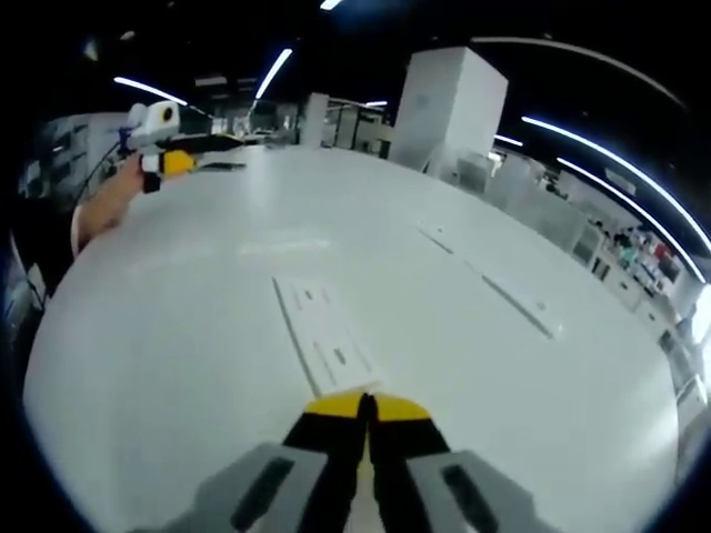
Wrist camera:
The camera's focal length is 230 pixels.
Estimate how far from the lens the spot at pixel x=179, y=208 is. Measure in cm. Estimated at 29.0 cm.
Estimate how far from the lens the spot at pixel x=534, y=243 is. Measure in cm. Estimated at 45.5 cm.
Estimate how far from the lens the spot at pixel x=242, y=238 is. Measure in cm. Estimated at 22.9 cm.
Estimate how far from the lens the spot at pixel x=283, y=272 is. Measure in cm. Estimated at 19.1 cm.
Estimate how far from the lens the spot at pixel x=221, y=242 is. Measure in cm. Estimated at 21.6 cm.
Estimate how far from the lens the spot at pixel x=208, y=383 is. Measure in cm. Estimated at 9.7 cm.
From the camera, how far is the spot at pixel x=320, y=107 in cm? Around 454.8 cm.
